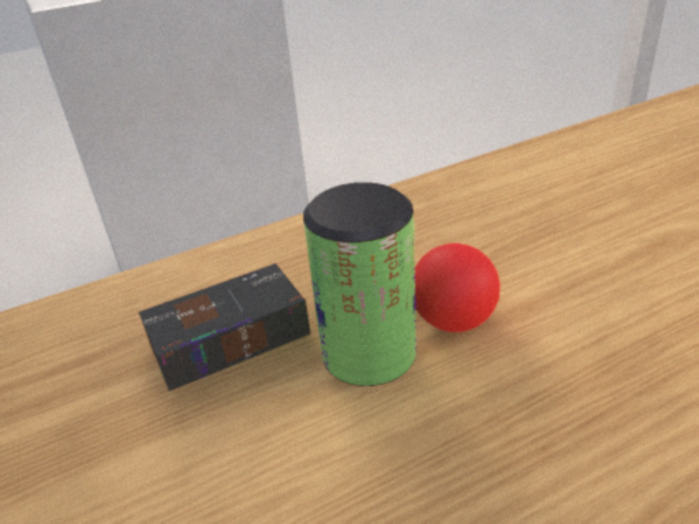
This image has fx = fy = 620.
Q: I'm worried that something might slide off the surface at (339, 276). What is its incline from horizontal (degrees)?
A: 90
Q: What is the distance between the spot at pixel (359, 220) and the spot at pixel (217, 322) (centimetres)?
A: 13.8
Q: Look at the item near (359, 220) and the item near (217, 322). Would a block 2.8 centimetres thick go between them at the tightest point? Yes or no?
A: no
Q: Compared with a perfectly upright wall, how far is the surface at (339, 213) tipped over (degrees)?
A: 90
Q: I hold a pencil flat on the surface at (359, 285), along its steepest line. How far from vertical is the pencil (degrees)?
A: 0
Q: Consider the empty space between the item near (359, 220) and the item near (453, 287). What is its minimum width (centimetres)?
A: 0.6
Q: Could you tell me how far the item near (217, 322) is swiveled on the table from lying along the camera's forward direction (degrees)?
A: 65
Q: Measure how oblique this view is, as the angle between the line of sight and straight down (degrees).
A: 55
